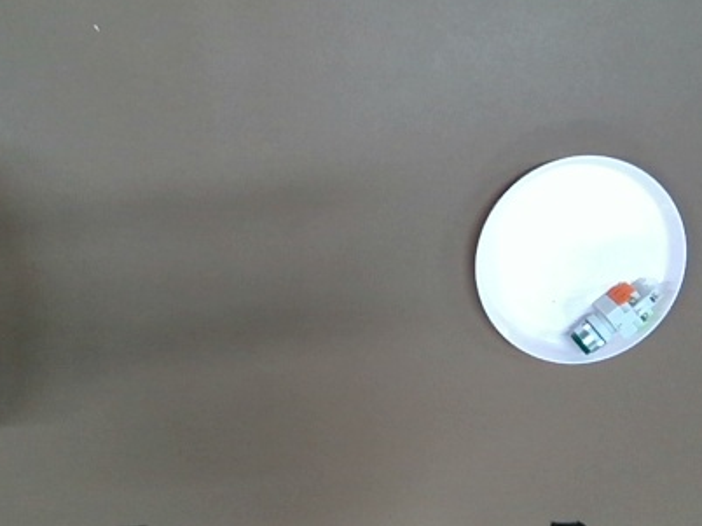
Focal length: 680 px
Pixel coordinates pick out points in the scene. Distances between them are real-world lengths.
> Now find how far the spot at [327, 13] is from the spot at [608, 287].
Approximately 336 mm.
> Now find how far the spot at [566, 378] is from the spot at [674, 9].
Approximately 329 mm.
> Now find how far the spot at [172, 151] is from the spot at [681, 437].
Approximately 538 mm.
> What's the camera depth reading for the spot at [608, 287]?
Roughly 591 mm from the viewpoint.
